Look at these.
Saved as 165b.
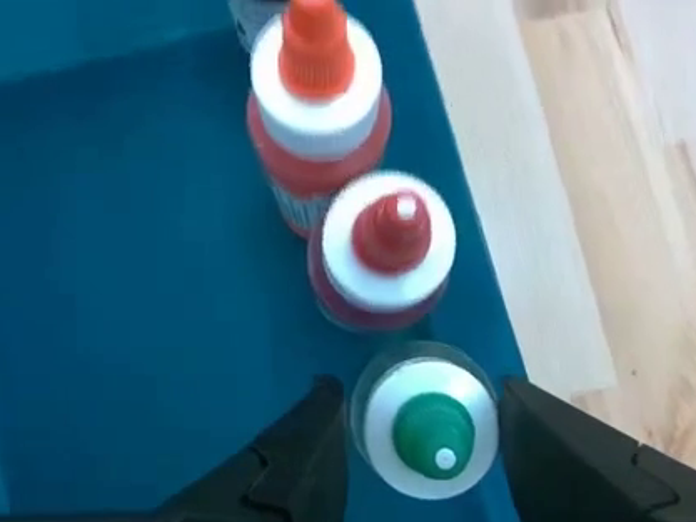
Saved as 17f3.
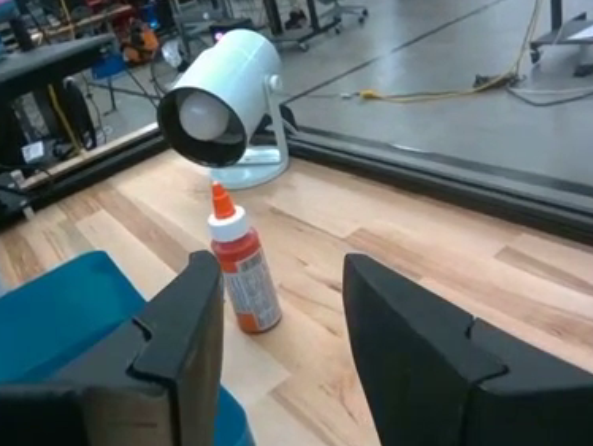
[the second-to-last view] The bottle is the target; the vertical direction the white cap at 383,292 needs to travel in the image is down.
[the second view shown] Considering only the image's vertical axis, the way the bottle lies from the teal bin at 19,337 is up.
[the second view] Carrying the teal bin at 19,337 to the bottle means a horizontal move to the right in the frame.
